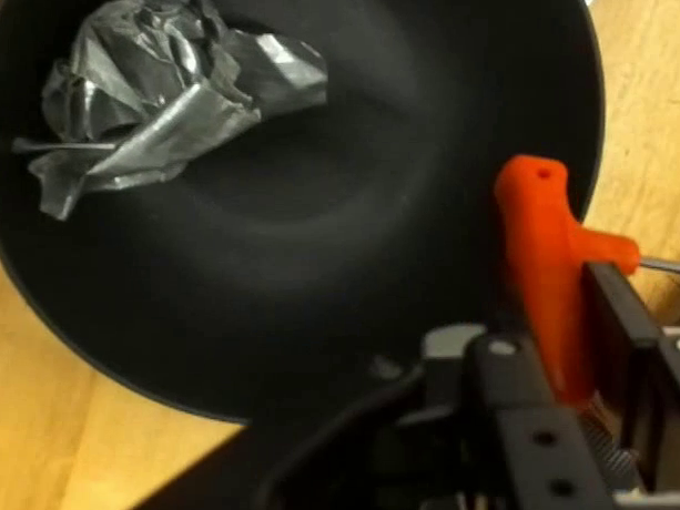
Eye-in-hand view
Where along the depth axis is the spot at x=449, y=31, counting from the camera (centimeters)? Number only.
26.7
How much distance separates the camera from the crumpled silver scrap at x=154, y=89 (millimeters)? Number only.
236
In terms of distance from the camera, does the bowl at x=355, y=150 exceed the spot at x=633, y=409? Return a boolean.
true
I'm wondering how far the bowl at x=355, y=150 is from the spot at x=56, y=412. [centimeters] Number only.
14.7
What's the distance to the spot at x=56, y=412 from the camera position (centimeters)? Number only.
31.3
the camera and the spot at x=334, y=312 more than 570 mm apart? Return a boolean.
false
